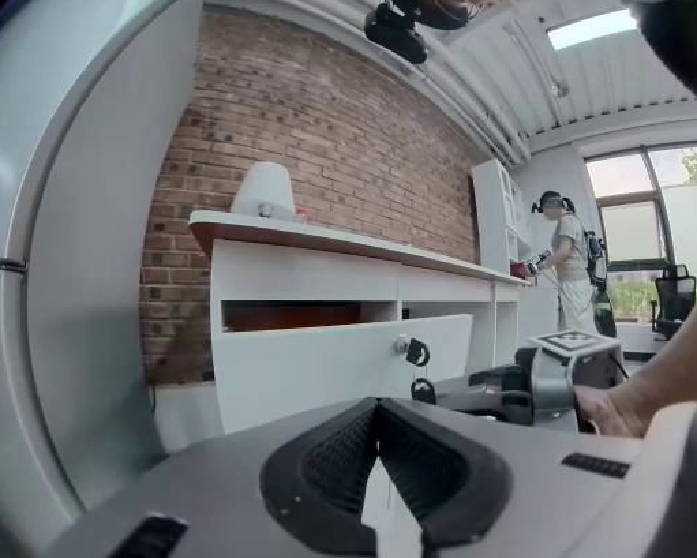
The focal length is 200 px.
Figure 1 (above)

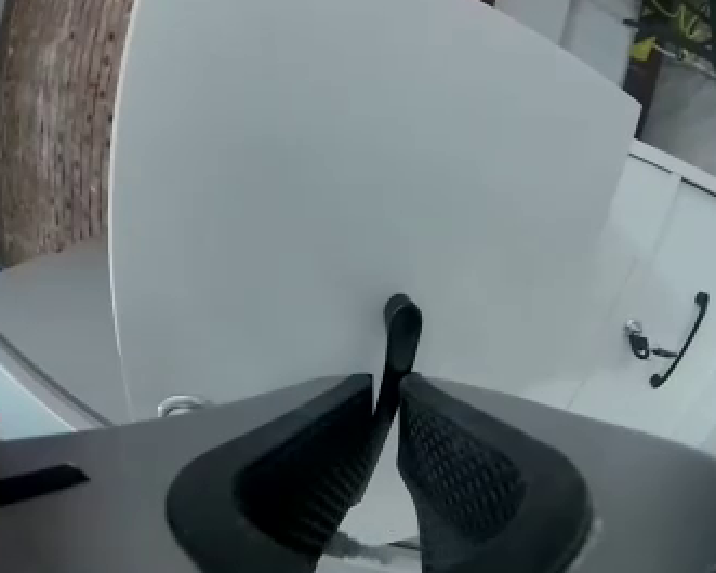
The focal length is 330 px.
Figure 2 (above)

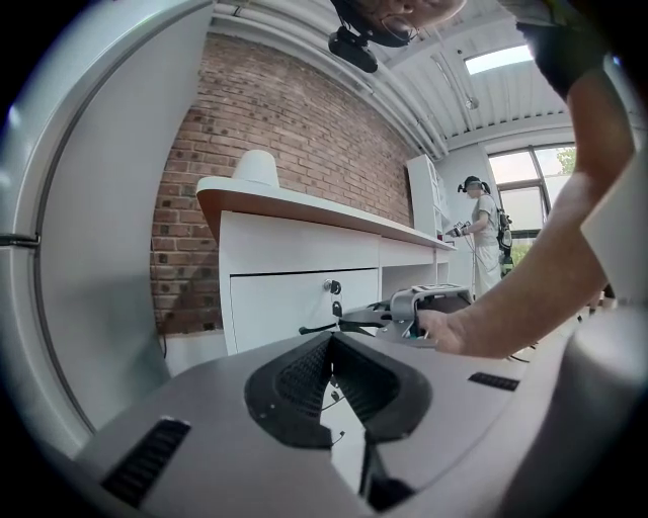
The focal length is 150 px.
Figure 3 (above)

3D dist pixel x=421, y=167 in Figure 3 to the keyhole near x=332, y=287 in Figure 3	1957 mm.
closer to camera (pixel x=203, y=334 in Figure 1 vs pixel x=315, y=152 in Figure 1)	Pixel x=203, y=334 in Figure 1.
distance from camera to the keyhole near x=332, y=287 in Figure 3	254 mm.
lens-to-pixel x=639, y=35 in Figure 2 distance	421 mm.
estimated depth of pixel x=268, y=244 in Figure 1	279 mm.
